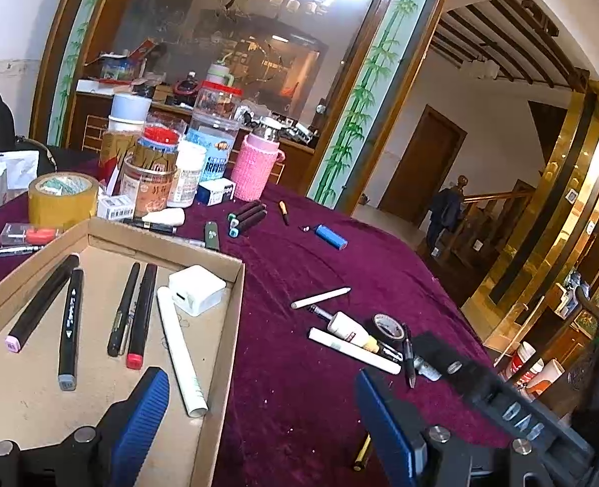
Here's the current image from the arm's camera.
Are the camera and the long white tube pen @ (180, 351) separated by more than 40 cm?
no
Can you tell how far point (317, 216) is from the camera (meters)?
approx. 0.770 m
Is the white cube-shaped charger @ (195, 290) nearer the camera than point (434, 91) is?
yes
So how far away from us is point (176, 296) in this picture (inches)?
approx. 11.2 in
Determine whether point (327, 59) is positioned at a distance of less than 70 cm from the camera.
no
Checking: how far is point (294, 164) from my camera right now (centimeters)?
approx. 137.2 cm
